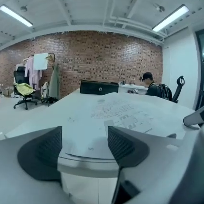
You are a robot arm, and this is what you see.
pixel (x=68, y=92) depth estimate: 2.2 metres
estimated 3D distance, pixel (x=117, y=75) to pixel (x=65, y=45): 1.9 metres
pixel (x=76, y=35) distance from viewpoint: 1.6 metres
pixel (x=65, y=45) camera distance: 1.7 metres
